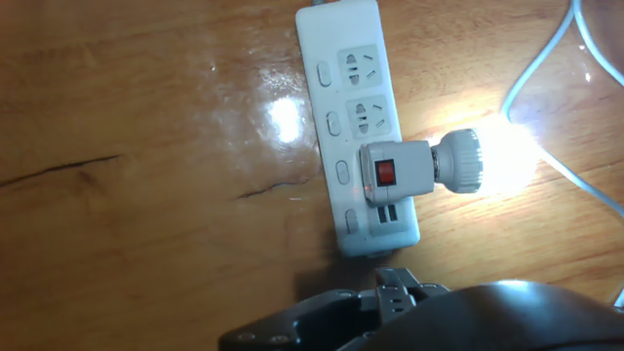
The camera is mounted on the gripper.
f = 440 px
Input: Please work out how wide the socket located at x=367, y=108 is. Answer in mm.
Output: Roughly 32 millimetres
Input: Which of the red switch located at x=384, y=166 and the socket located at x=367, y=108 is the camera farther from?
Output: The socket
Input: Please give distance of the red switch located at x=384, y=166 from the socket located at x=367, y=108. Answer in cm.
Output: Roughly 7.9 centimetres
